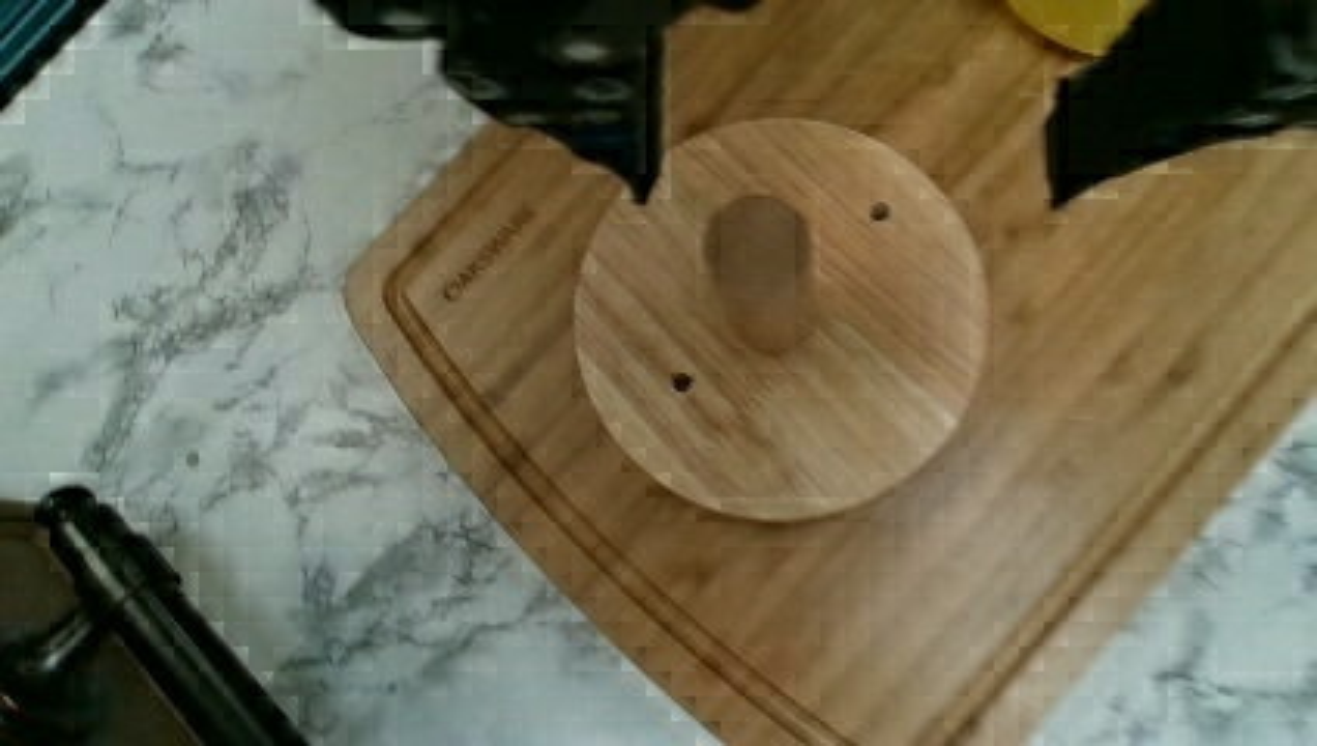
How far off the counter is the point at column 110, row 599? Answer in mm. About 89 mm.
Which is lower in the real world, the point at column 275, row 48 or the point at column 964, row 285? The point at column 275, row 48.
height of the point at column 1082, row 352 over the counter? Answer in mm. About 18 mm.
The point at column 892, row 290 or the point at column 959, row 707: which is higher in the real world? The point at column 892, row 290.
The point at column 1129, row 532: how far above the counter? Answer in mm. About 17 mm.
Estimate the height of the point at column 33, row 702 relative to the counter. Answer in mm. About 94 mm.
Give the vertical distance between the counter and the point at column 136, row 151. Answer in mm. About 0 mm.
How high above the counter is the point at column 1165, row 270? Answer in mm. About 17 mm.
